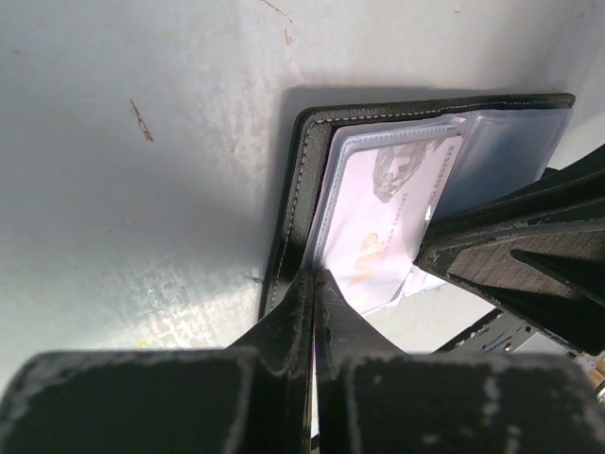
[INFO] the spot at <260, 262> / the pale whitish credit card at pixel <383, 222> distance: 4.8 cm.
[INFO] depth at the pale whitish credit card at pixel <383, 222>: 15.0 cm.
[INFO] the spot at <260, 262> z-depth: 14.0 cm.
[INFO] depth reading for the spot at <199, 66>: 9.2 cm.
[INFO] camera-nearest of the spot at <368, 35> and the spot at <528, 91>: The spot at <368, 35>.
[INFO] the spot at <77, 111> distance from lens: 8.4 cm.
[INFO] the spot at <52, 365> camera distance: 3.4 cm.
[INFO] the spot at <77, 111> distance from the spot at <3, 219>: 2.9 cm.
